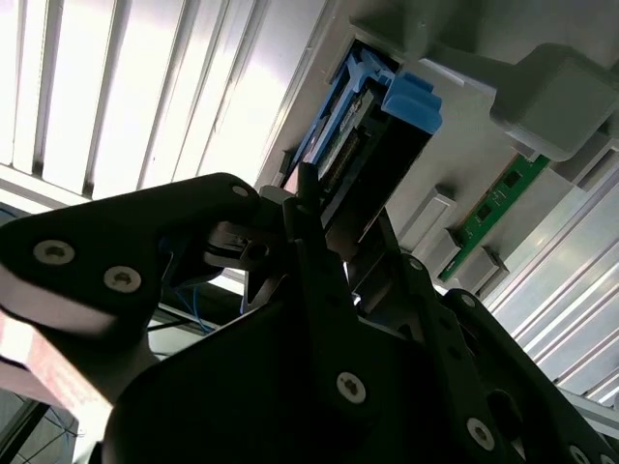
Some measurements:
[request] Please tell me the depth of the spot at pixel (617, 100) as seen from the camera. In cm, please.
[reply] 11.6 cm
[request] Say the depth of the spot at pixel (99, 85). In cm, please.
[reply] 26.3 cm
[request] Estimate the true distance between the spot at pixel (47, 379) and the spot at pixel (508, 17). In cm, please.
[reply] 27.6 cm
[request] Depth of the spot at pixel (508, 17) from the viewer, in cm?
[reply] 22.6 cm
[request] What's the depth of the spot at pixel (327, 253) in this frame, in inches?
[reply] 3.9 in
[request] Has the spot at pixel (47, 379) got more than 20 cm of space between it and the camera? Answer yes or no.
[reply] no
